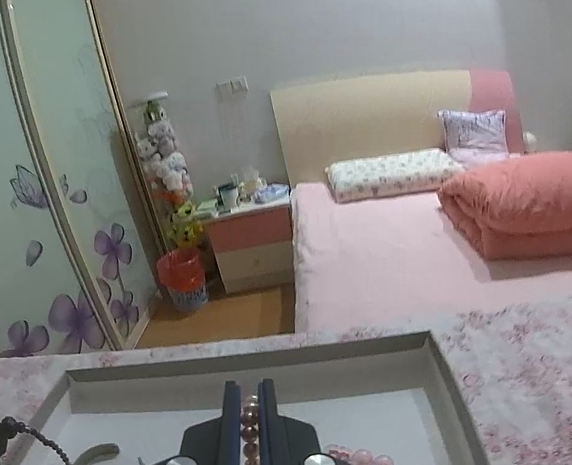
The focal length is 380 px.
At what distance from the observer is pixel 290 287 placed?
2005 millimetres

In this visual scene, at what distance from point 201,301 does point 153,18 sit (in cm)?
170.4

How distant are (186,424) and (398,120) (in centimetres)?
203.7

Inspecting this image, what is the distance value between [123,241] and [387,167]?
4.587ft

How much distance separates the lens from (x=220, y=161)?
217.1cm

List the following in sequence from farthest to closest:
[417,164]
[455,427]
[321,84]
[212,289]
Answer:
[212,289] → [321,84] → [417,164] → [455,427]

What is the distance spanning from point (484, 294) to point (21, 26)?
1995mm

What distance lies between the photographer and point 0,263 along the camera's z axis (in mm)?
1009

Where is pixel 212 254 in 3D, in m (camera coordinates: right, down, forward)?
(-0.416, 0.123, 2.131)

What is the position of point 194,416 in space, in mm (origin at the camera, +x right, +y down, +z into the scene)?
(-70, 141, 261)

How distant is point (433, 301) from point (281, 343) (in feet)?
2.34

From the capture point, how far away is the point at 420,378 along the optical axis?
25.5 centimetres

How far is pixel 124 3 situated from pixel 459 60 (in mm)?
1988

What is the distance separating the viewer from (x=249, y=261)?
2.00 meters

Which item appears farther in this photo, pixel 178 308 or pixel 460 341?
pixel 178 308

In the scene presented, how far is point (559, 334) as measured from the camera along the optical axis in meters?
0.27

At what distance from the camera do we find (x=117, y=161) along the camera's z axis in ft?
6.43

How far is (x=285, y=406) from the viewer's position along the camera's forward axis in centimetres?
25.8

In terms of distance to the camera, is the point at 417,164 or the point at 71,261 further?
the point at 417,164

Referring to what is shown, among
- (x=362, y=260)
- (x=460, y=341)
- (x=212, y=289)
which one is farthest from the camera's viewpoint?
(x=212, y=289)

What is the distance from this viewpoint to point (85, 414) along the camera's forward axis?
27.6cm

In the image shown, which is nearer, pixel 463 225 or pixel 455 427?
pixel 455 427

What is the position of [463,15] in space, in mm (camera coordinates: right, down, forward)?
(1086, -1358, 1834)
